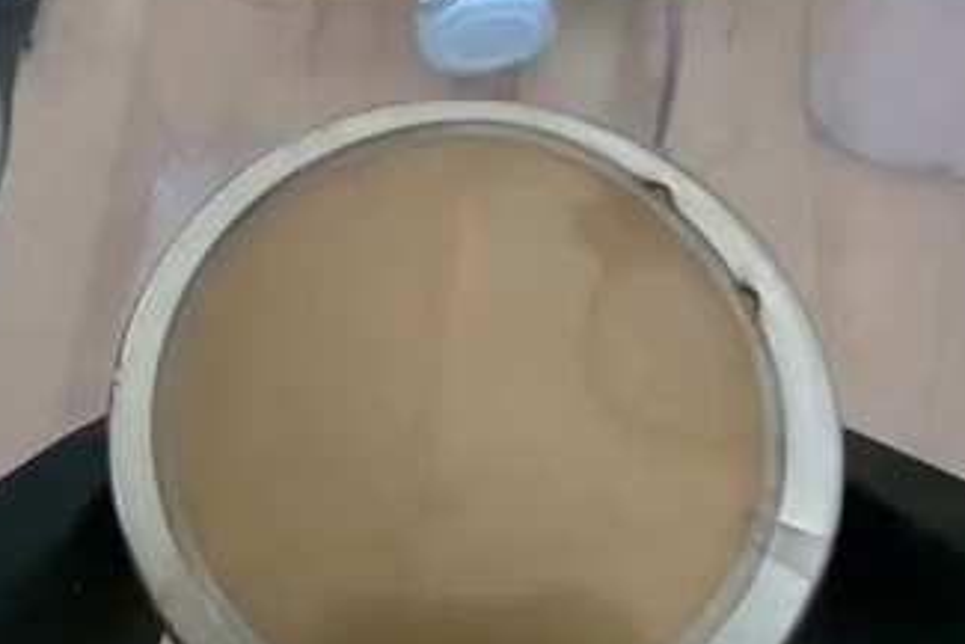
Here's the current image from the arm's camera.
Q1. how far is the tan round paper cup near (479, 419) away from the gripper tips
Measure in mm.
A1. 31

